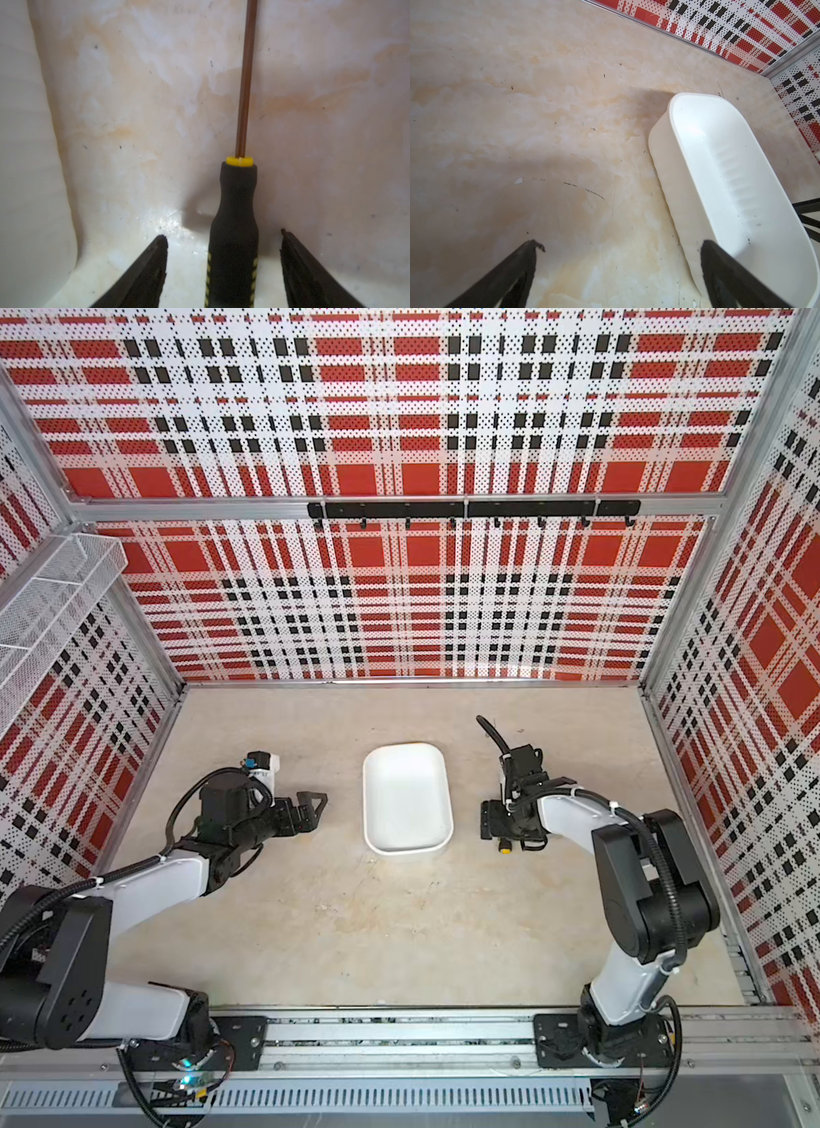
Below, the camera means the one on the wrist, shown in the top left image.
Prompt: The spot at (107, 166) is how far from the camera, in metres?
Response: Depth: 0.117 metres.

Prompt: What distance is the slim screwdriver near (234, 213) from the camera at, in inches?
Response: The camera is 3.2 inches from the slim screwdriver near (234, 213).

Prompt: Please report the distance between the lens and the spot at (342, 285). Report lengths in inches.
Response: 3.4 inches.

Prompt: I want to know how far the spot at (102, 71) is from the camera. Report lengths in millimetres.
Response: Roughly 107 millimetres from the viewpoint.

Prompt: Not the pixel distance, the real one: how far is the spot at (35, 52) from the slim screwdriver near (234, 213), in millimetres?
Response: ~140 millimetres

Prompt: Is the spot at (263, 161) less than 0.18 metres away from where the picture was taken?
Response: yep

